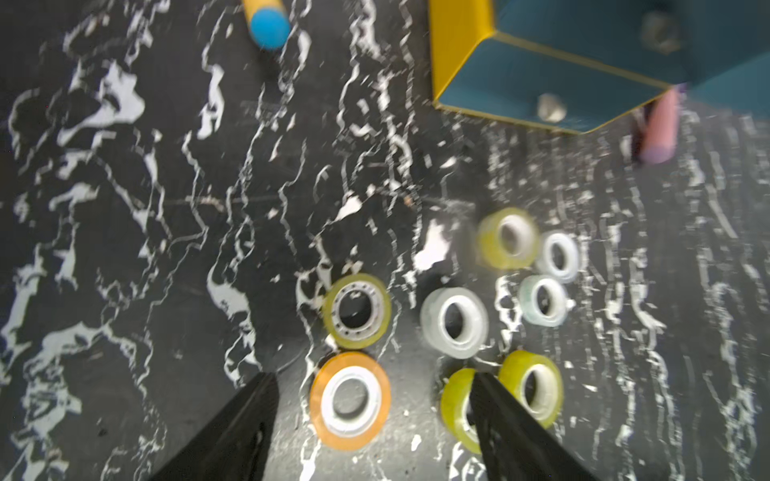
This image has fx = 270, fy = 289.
Compared with the fingertips, the yellow tape roll at (522, 364) sits off to the side by 11.5 cm right.
The gripper's remaining advance to be level with the yellow tape roll at (522, 364) is 8.3 cm.
